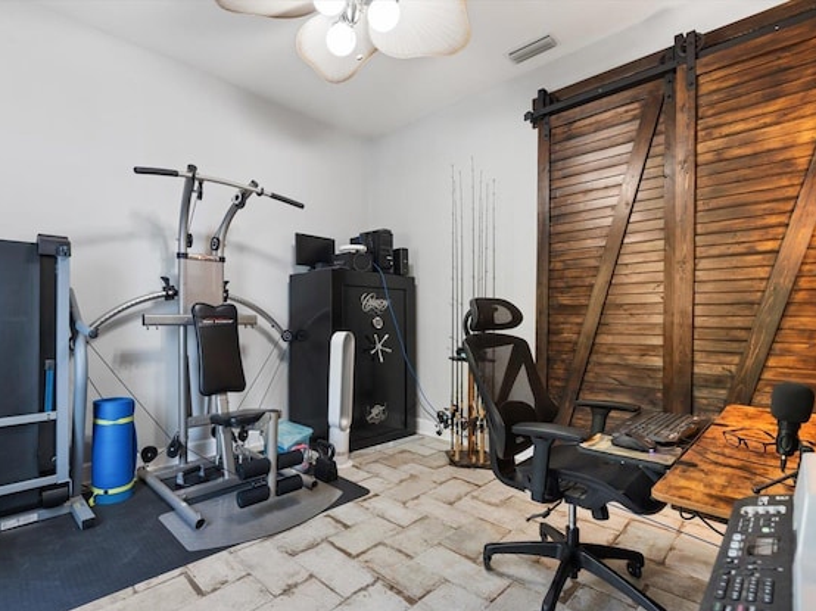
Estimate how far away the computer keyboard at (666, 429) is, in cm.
140.7
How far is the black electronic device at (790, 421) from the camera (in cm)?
106.5
